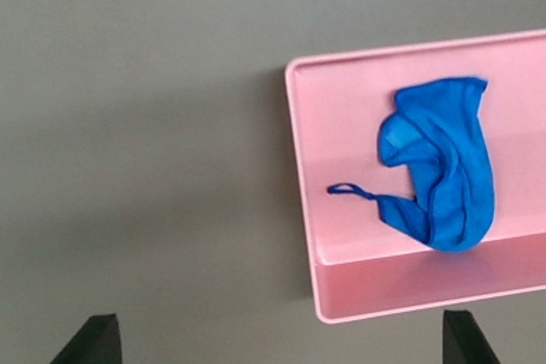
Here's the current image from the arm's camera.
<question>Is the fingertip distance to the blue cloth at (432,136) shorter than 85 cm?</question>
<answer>yes</answer>
